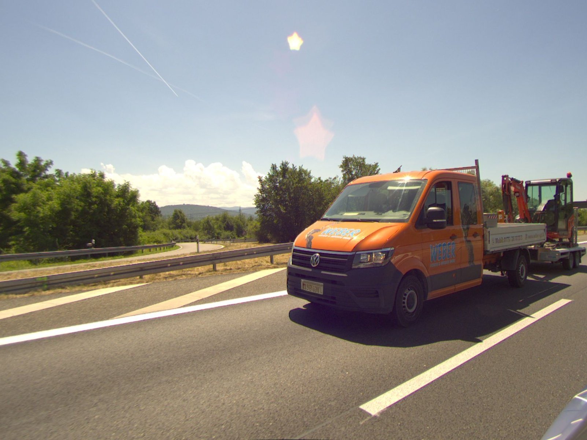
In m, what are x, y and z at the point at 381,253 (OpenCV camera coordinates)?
(1.25, 0.46, 5.13)

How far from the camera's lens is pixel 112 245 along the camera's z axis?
2842 cm

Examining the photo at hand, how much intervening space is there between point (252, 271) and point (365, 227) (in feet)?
16.4

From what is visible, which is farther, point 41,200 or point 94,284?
point 41,200

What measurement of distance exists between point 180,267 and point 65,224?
2070cm

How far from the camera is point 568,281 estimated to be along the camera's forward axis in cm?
827

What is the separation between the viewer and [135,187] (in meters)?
32.0

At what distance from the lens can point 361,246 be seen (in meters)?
5.24

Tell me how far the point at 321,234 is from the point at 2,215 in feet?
109

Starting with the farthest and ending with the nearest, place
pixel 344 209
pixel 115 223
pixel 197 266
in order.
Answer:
pixel 115 223
pixel 197 266
pixel 344 209

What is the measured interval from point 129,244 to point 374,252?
1230 inches

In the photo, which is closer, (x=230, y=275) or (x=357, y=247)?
(x=357, y=247)

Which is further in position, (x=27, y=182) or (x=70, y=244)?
(x=27, y=182)

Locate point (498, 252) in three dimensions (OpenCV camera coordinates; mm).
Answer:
(4549, 694, 8060)

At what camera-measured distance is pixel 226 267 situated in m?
10.3

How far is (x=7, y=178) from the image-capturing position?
28.3 meters

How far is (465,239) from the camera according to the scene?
607cm

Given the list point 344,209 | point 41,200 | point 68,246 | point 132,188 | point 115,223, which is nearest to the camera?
point 344,209

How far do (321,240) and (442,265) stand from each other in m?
1.90

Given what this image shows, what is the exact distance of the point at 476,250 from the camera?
6.32 meters

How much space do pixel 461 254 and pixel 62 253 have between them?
2159cm

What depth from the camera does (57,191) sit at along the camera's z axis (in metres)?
26.6

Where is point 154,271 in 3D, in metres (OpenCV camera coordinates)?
(-3.40, 1.22, 8.94)
